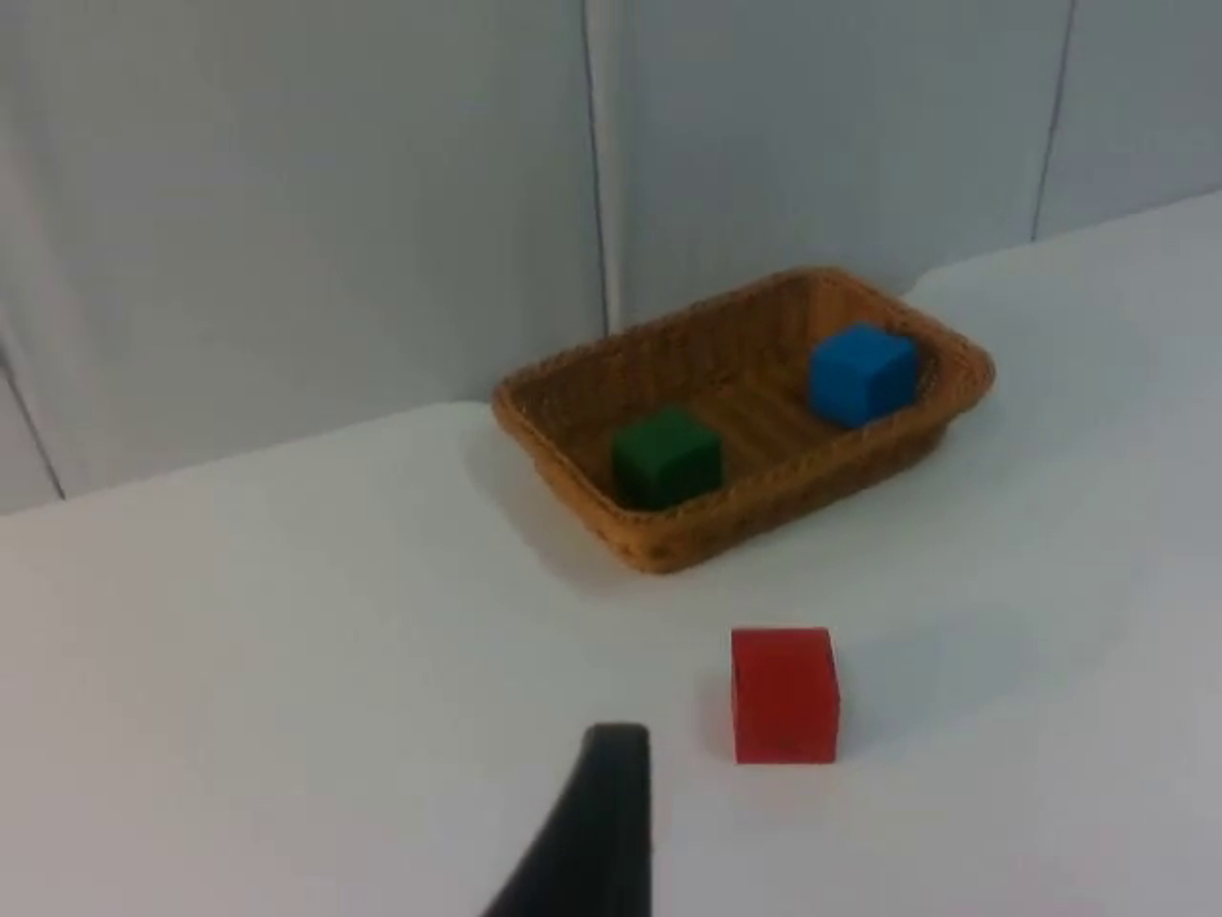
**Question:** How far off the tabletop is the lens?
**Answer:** 0.471m

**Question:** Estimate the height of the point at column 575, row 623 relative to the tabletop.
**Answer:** 0.000m

